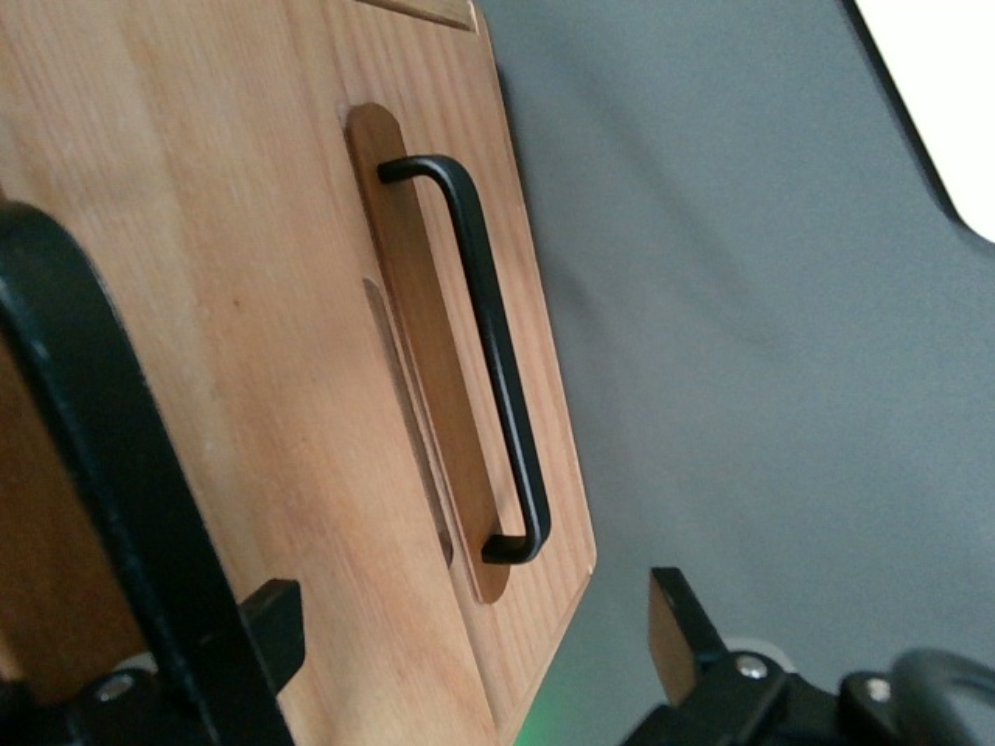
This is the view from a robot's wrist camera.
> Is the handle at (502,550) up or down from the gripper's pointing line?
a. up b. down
b
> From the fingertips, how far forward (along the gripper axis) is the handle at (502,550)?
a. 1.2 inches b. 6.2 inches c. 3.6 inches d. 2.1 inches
c
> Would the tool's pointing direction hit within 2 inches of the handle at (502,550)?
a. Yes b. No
a
